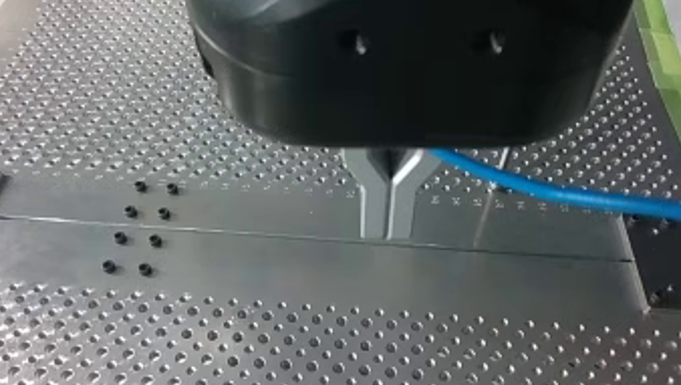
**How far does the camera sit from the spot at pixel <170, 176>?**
58.7cm

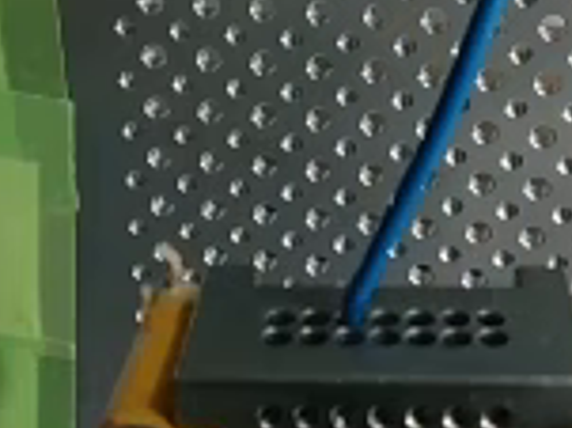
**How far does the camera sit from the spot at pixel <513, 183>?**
40.5cm

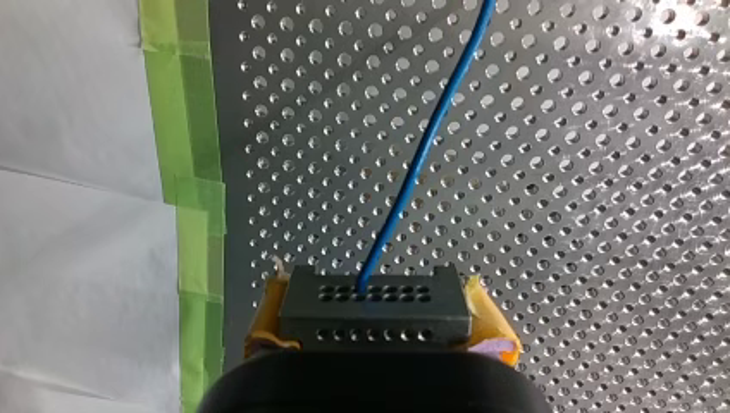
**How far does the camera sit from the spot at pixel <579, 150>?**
36.0cm

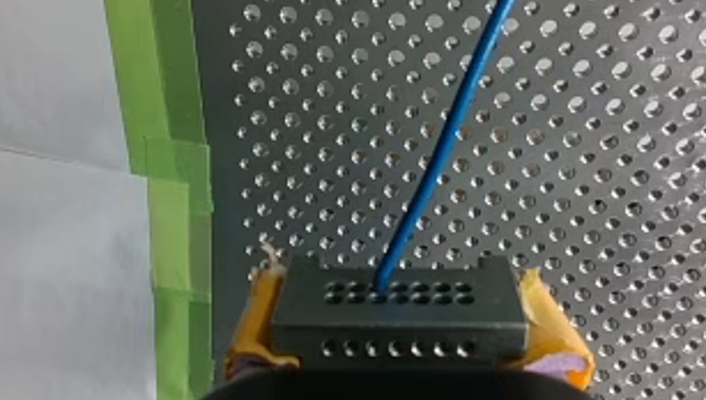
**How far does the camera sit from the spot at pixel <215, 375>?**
49.7cm

